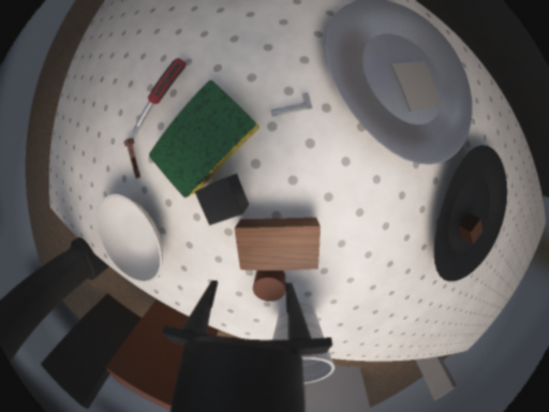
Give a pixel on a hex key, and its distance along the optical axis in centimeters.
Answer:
(294, 107), 16.3 centimeters

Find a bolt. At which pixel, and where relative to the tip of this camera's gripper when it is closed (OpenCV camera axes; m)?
[133,157], offset (-0.153, -0.112, 0.056)

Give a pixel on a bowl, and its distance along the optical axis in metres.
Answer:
[130, 238], 0.217 metres

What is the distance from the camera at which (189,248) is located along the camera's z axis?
21.7cm

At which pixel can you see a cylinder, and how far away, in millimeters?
(269, 284), 192 millimeters

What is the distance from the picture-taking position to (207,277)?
227 millimetres

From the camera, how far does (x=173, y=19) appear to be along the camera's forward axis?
136 mm

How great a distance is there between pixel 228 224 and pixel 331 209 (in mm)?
112

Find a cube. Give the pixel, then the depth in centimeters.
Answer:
(222, 200), 16.1 centimeters

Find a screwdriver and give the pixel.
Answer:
(161,89)

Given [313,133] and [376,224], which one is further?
[376,224]

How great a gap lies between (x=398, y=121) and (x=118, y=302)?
279.6cm

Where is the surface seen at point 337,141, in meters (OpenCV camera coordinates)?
(0.062, -0.064, 0.175)

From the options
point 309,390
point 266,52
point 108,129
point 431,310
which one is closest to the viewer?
point 266,52

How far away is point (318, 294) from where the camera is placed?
0.23m

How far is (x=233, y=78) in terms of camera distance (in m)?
0.16

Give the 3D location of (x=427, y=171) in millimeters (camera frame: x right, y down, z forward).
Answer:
(182, -41, 174)

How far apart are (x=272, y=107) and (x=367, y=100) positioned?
9.4 cm

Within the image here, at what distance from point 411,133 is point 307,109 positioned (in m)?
0.12

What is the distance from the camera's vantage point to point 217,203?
162 millimetres

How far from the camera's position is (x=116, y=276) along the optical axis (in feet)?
4.79

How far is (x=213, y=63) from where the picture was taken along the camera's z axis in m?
0.16

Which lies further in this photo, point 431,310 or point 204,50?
point 431,310
